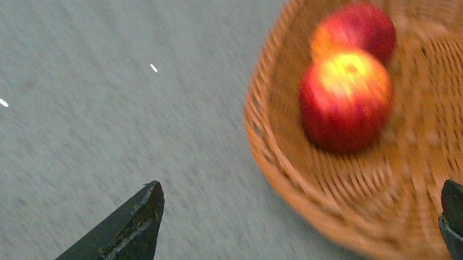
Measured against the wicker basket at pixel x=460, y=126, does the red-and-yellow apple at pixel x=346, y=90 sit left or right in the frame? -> left
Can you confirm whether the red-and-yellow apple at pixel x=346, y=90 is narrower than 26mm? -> No
